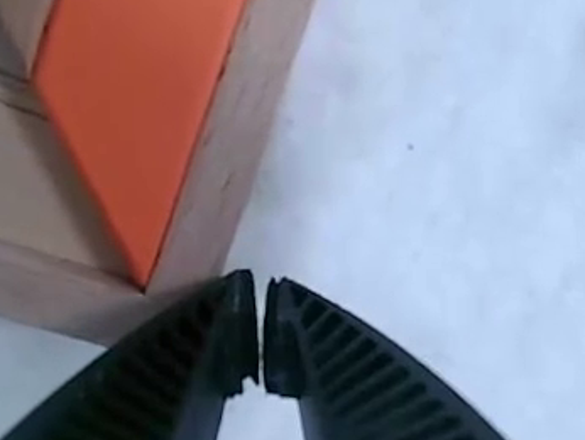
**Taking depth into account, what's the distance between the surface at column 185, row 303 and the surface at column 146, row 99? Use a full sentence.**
Taking depth into account, the surface at column 185, row 303 and the surface at column 146, row 99 are 3.1 cm apart.

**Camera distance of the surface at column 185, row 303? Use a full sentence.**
The surface at column 185, row 303 lies at roughly 11.4 cm from the camera.

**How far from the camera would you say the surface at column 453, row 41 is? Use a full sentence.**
The camera is separated from the surface at column 453, row 41 by 12.3 cm.

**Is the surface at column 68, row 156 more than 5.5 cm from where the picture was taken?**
Yes

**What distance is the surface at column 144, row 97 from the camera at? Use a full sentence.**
Measured from the camera, the surface at column 144, row 97 is 11.0 cm away.

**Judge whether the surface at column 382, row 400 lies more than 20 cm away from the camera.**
No

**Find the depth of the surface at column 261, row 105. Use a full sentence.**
The surface at column 261, row 105 is at a depth of 11.2 cm.

